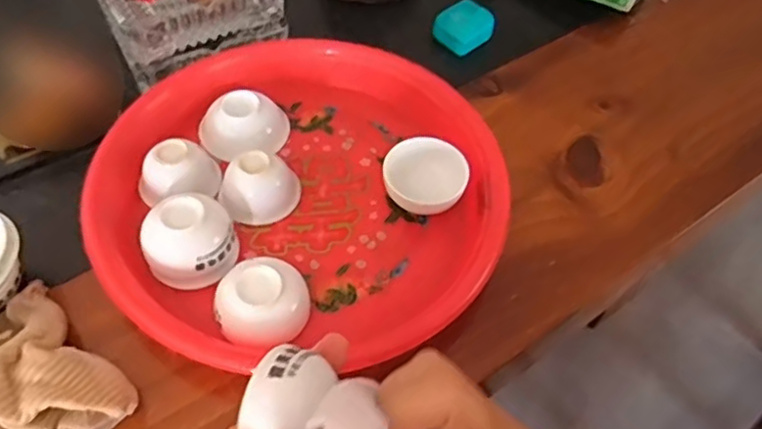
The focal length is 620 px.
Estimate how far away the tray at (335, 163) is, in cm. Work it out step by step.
Edges: (80, 206), (509, 206)
Real span ≈ 27.6 cm
Span in pixels = 509 - 80 = 429 px
Distance = focal length * real span / span in pixels = 620 * 27.6 / 429 = 39.9 cm
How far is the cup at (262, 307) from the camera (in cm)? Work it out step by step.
Edges: (213, 302), (311, 302)
Real span ≈ 5.5 cm
Span in pixels = 311 - 213 = 98 px
Distance = focal length * real span / span in pixels = 620 * 5.5 / 98 = 34.8 cm
